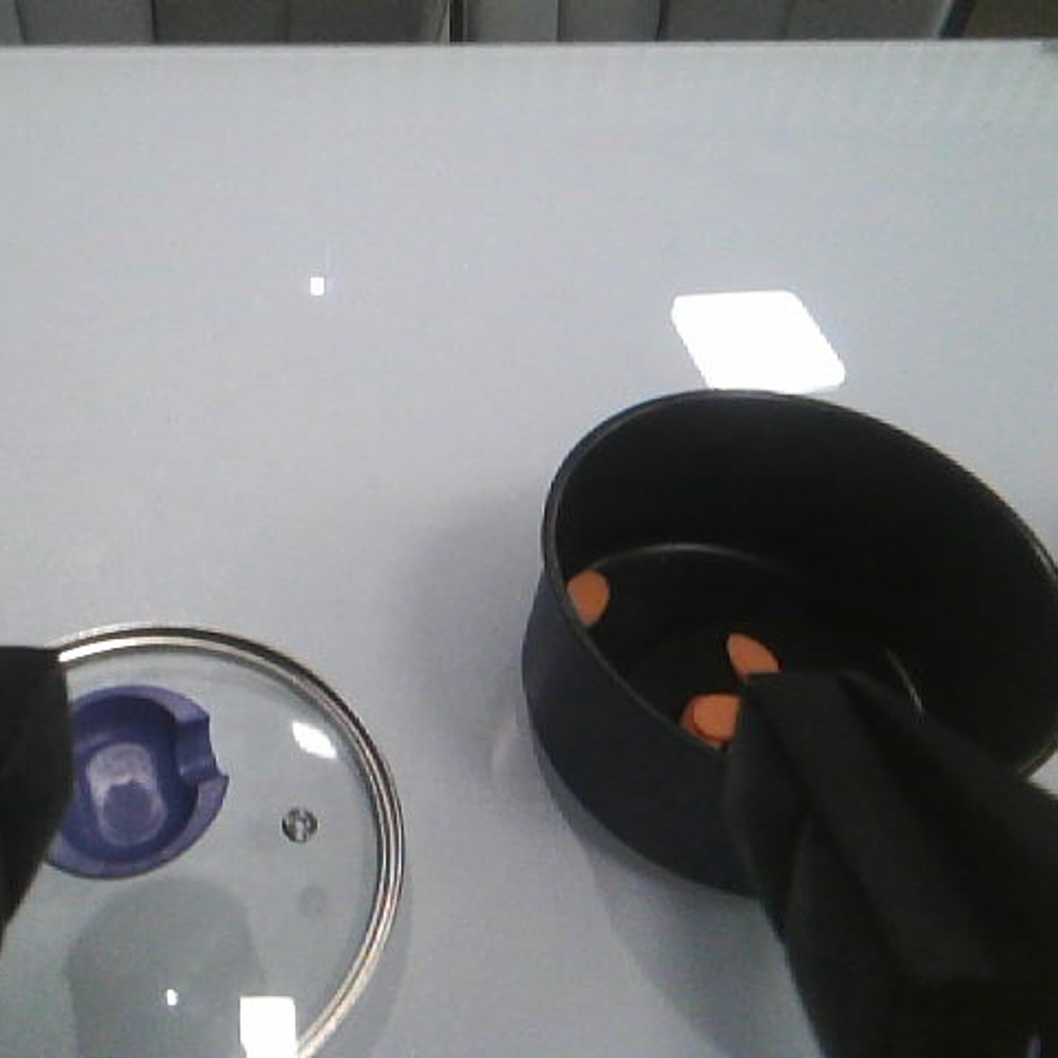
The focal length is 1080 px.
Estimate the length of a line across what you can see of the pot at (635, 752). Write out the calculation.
True size ≈ 17.9 cm
Edges: (529, 719), (1013, 510)
Size in the image = sqrt((1013 - 529)^2 + (719 - 510)^2) = 527 px
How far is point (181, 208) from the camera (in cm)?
62.0
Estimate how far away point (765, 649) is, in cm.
42.6
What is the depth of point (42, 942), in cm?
33.7
